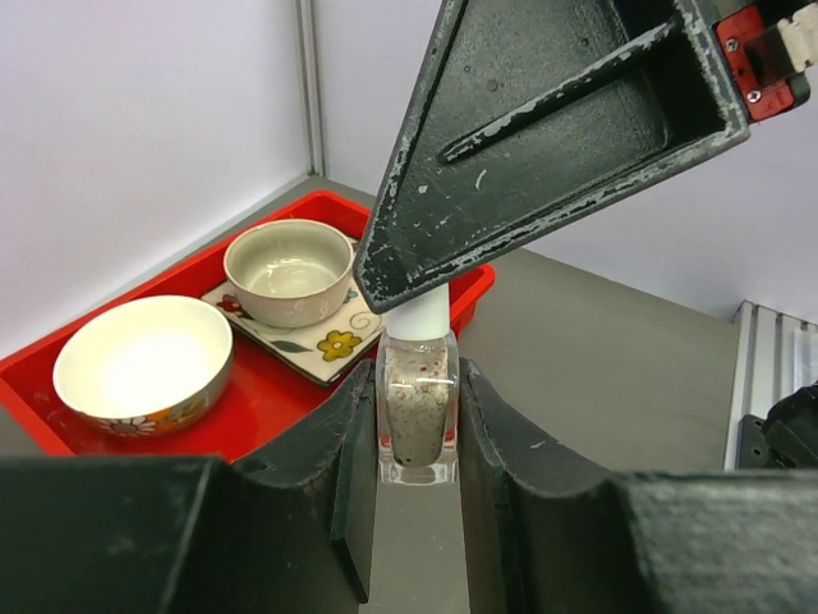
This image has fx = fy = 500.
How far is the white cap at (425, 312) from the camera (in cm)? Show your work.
Physical size ≈ 1.6 cm
Edges: (386, 318), (449, 310)
Size in the image = √((449 − 386)² + (318 − 310)²) = 64 px
Distance from the camera = focal length × physical size ÷ size in the image = 500 × 1.6 ÷ 64 = 12.5 cm
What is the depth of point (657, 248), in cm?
68.9
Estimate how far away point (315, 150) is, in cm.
90.1
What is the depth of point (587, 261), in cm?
75.5
